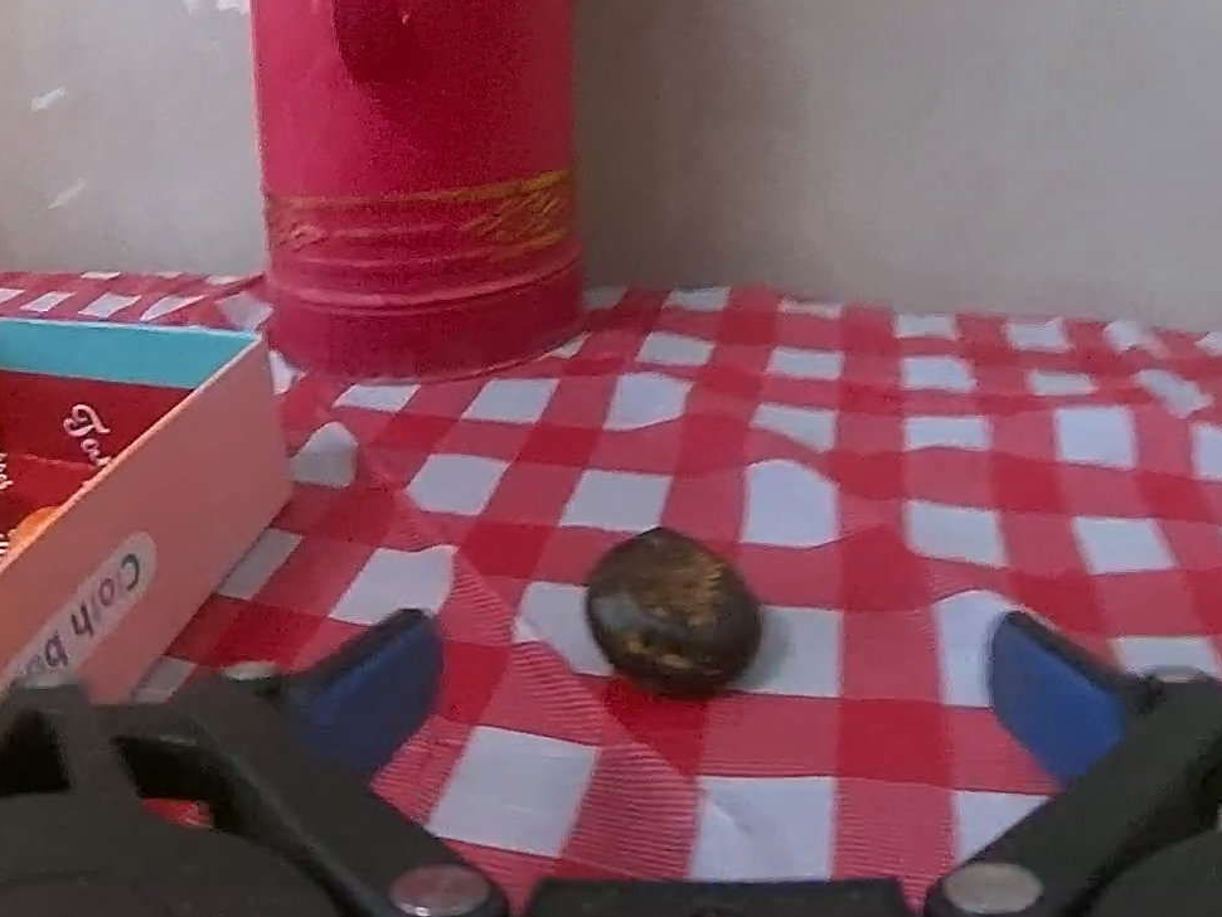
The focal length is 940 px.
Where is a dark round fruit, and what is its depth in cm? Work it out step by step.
Location: (677, 622)
Opposite edges: (595, 567), (749, 663)
Size in the image = √((749 − 595)² + (663 − 567)²) = 181 px
Physical size ≈ 4.2 cm
Distance from the camera = focal length × physical size ÷ size in the image = 940 × 4.2 ÷ 181 = 21.8 cm
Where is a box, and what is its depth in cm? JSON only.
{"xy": [151, 435], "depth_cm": 20.1}
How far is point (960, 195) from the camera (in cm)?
45.8
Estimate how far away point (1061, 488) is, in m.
0.301
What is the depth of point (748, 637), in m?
0.214
